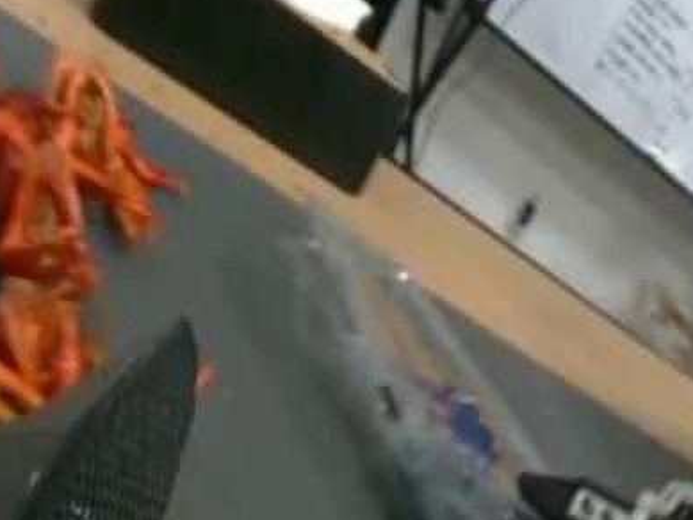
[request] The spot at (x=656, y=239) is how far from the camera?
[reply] Approx. 119.9 inches
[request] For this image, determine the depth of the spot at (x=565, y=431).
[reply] Approx. 23.1 inches
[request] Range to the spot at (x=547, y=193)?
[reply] Approx. 116.8 inches
